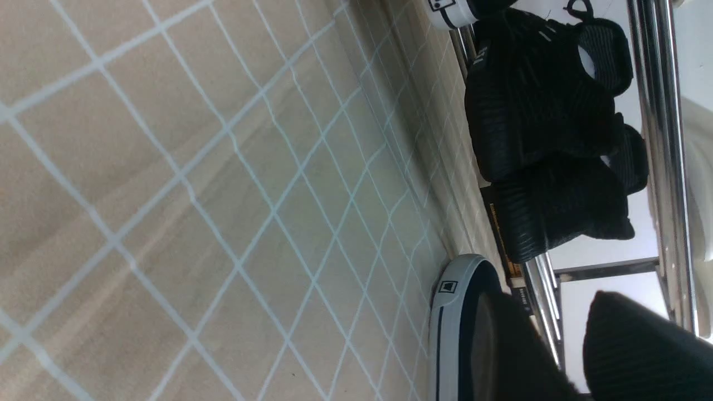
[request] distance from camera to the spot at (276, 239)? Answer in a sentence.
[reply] I'd say 242 mm.
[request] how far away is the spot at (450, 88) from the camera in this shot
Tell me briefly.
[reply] About 649 mm from the camera.
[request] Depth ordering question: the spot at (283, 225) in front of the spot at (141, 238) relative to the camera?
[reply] no
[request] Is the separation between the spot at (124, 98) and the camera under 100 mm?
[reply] no
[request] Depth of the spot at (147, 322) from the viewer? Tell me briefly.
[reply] 168 mm from the camera.
